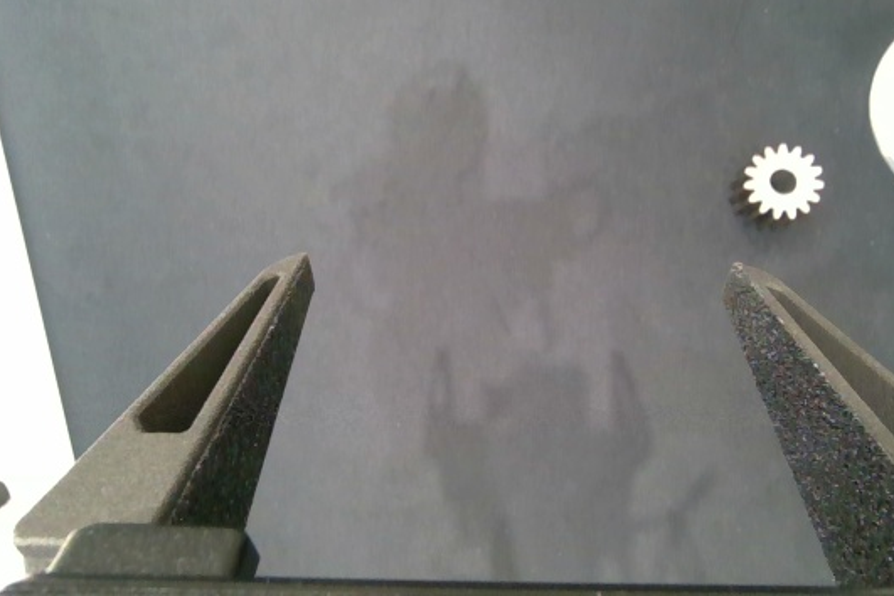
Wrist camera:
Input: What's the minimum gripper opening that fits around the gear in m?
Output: approx. 0.042 meters
